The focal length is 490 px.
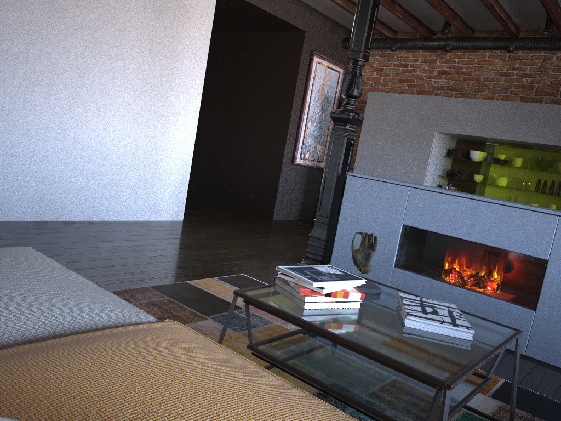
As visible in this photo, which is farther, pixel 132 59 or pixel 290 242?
pixel 290 242

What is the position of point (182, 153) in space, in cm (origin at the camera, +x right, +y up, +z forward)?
(-100, 61, 499)

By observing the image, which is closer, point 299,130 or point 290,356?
point 290,356

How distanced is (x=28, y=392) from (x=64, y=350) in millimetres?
180

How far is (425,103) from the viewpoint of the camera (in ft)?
18.1

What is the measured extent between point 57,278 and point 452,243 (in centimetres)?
231

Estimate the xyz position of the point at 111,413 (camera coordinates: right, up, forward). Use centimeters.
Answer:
(-29, -34, 83)

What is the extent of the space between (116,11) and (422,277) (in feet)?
10.8

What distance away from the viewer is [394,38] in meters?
6.25

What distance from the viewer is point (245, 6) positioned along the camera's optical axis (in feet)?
17.9

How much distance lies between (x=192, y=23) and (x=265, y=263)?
98.8 inches

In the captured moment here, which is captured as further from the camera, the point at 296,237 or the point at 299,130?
the point at 299,130

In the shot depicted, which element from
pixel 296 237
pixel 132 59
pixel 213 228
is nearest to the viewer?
pixel 132 59

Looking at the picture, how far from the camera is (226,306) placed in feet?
8.83

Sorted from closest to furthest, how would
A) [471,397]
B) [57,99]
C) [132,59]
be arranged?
[471,397] < [57,99] < [132,59]

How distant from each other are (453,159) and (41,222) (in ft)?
15.1

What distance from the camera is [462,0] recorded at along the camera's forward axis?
16.3 ft

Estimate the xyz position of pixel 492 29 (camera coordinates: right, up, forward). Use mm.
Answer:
(2496, 2160, 5713)

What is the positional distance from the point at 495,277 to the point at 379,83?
435 centimetres

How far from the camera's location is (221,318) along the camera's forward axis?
2505 mm

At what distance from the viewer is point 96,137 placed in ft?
13.9

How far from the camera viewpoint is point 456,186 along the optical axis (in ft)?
19.6

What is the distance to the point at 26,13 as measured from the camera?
141 inches
